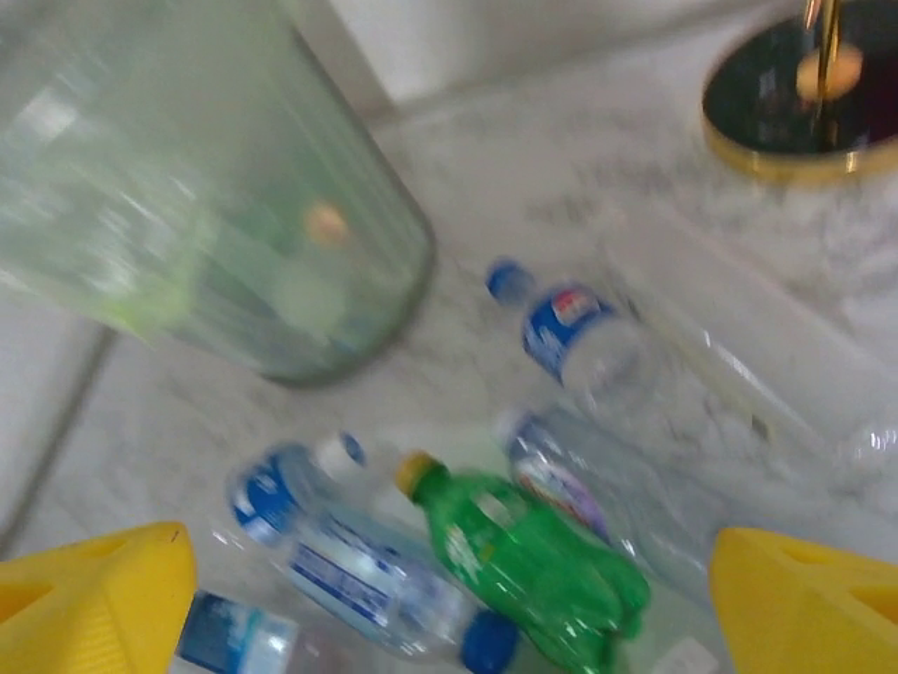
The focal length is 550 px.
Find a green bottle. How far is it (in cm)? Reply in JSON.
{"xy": [578, 597], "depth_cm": 26.1}
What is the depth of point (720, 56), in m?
0.434
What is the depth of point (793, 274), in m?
0.333
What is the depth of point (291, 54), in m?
0.324
